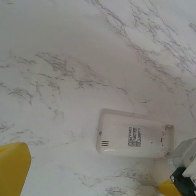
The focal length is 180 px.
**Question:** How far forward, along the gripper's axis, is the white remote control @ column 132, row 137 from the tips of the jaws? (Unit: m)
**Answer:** 0.115 m

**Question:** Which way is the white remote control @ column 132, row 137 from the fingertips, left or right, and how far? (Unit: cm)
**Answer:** 1.6 cm to the right

